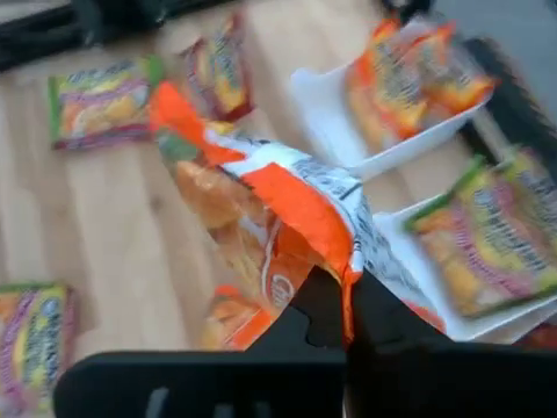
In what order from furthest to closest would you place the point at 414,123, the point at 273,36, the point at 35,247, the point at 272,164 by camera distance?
the point at 273,36 > the point at 35,247 > the point at 414,123 > the point at 272,164

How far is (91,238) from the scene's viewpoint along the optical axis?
45.8 centimetres

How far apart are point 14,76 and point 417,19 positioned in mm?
586

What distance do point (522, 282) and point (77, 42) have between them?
0.65 metres

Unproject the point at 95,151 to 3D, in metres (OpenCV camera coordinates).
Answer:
(-0.240, -0.076, 0.502)

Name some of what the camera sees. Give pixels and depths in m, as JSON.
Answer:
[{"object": "orange Maruchan packet", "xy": [267, 197], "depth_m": 0.102}]

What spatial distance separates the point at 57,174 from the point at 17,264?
0.12 m

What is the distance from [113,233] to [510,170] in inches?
17.47

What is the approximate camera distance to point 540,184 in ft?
1.11

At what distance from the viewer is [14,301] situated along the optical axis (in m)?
0.40

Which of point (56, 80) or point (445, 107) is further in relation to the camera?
point (56, 80)

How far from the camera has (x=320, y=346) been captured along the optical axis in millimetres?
60

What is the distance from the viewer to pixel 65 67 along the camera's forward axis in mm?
553

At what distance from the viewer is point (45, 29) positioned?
56.4cm

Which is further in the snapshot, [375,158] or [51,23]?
[51,23]

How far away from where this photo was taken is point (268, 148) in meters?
0.11

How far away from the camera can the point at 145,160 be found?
49.3 cm

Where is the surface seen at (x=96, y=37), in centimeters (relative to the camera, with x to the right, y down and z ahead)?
(-25.7, -24.3, 53.9)
